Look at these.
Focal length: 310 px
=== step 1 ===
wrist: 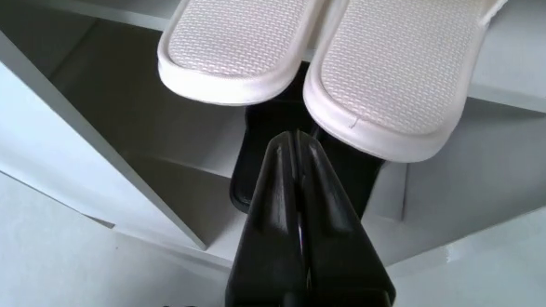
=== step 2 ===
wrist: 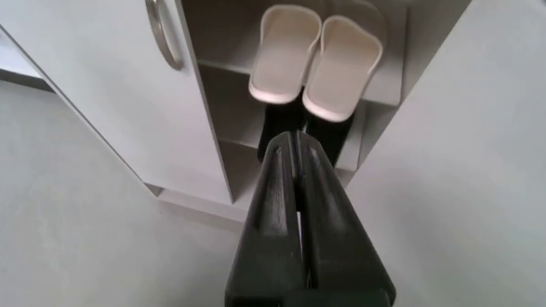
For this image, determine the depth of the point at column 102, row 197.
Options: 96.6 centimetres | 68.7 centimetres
96.6 centimetres
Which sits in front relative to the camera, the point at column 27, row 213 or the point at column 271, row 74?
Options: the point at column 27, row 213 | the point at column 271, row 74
the point at column 271, row 74
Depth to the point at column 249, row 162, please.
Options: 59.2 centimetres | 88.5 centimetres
88.5 centimetres
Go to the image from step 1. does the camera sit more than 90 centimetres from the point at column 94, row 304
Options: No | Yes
No
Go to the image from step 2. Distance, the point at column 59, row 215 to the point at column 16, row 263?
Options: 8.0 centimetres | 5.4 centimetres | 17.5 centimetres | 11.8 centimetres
17.5 centimetres
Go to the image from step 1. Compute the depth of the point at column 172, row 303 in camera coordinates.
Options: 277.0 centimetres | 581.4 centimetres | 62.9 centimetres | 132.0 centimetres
62.9 centimetres
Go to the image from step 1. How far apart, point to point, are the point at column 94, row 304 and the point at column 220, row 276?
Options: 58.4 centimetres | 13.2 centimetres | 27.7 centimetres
27.7 centimetres
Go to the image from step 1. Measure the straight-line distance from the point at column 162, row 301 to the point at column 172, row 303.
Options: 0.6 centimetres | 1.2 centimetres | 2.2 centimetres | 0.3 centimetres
2.2 centimetres
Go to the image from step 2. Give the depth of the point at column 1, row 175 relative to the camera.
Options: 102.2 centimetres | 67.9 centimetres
102.2 centimetres
